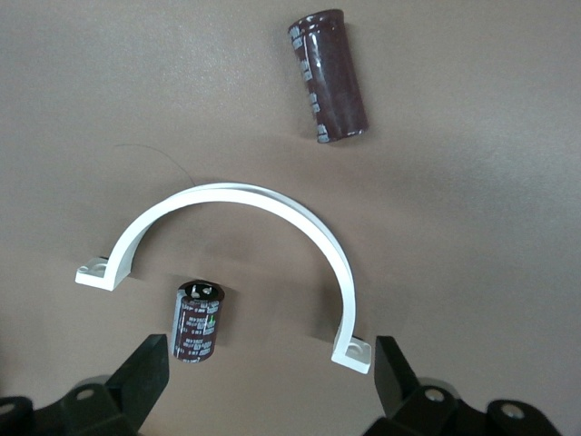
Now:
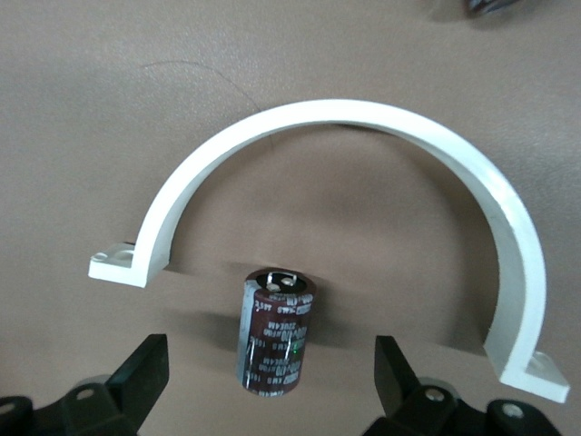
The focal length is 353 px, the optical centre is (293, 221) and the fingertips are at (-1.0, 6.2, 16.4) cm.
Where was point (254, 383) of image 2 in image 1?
[181, 354]
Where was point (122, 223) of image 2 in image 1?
[98, 243]
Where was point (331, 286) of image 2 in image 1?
[236, 294]
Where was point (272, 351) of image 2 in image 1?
[191, 334]
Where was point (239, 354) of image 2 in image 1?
[172, 335]
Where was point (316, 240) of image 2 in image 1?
[228, 264]
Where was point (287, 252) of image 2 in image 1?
[209, 271]
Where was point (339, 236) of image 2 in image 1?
[242, 263]
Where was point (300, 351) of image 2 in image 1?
[211, 335]
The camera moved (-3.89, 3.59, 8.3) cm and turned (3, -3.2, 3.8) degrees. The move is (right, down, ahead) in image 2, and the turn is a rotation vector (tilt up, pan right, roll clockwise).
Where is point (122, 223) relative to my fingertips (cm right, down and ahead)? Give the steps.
Same point in image 1: (98, 243)
Lens distortion: small
With the camera's turn undone = (98, 243) rotated by (-3, 3.2, -3.8) degrees = (124, 273)
Disparity in y = 273 - 223 = 50 px
Pixels from centre = 273 - 221 = 52 px
Depth = (focal length * move down - pixels from centre * move ahead) / disparity = (353 * 3.59 - 52 * 8.3) / 50 = (1267.27 - 431.6) / 50 = 835.67 / 50 = 16.7 cm
Right of the camera = (x - centre x) * depth / focal length = (122 - 293) * 16.7 / 353 = -8.1 cm
Down from the camera = (y - centre y) * depth / focal length = (223 - 221) * 16.7 / 353 = 0.1 cm
From the fingertips = (right, down, depth) - fingertips = (-8.1, 0.1, 16.7) - (-1.0, 6.2, 16.4) = (-7.1, -6.1, 0.3) cm
Would closing now pinch that exact spot? no
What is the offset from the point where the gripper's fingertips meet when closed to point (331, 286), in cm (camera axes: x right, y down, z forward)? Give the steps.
Same point in image 1: (236, 294)
Lens distortion: small
With the camera's turn undone = (236, 294) rotated by (-3, 3.2, -3.8) degrees = (261, 316)
Disparity in x = 261 - 331 = -70 px
Pixels from centre = 261 - 293 = -32 px
Depth = (focal length * move right - pixels from centre * move ahead) / disparity = (353 * (-3.89) - (-32) * 8.3) / (-70) = (-1373.17 - (-265.6)) / (-70) = -1107.57 / (-70) = 15.8 cm
Right of the camera = (x - centre x) * depth / focal length = (331 - 293) * 15.8 / 353 = 1.7 cm
Down from the camera = (y - centre y) * depth / focal length = (286 - 221) * 15.8 / 353 = 2.9 cm
From the fingertips = (right, down, depth) - fingertips = (1.7, 2.9, 15.8) - (-1.0, 6.2, 16.4) = (2.7, -3.3, -0.6) cm
Would closing now pinch that exact spot? no
